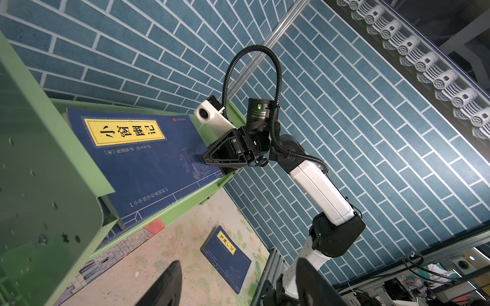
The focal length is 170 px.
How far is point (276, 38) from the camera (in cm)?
75.5
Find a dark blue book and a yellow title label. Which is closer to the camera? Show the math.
Dark blue book: pixel (225, 256), depth ≈ 62.3 cm
Yellow title label: pixel (109, 131), depth ≈ 20.5 cm
Compare the depths: 20.5 < 62.3
Closer: yellow title label
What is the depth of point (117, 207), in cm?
16.9
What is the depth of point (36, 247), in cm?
15.6
